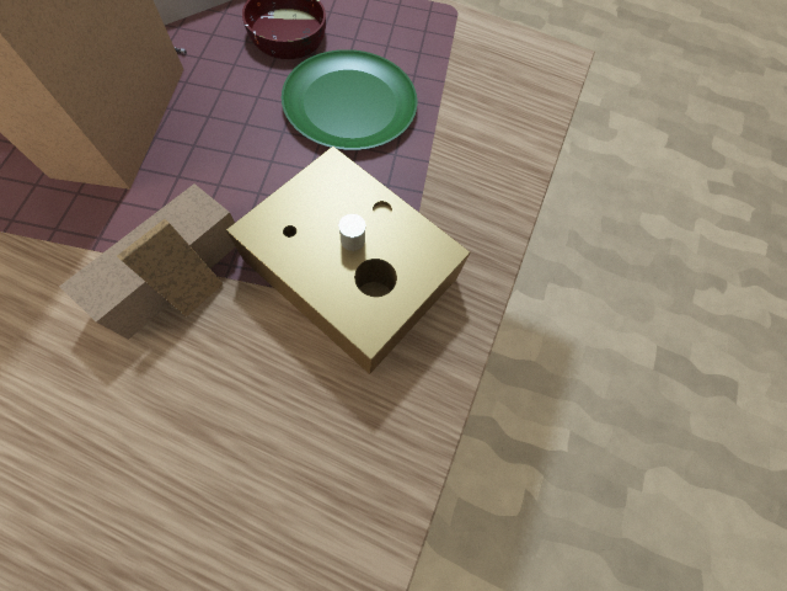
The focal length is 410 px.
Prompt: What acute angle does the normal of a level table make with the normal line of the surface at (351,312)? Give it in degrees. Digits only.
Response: 0

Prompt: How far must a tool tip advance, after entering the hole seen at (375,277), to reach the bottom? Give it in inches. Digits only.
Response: 2

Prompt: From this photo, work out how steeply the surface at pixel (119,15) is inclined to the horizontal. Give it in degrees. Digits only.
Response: 90

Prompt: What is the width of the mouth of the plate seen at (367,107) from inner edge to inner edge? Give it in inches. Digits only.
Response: 6

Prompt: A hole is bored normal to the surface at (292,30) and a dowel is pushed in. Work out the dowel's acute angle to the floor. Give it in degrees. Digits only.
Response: 90

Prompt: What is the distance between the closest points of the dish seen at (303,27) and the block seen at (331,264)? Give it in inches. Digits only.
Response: 7

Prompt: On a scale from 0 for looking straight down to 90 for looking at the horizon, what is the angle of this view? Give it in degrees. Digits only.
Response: 23

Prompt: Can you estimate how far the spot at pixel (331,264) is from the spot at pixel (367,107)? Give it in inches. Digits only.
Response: 9

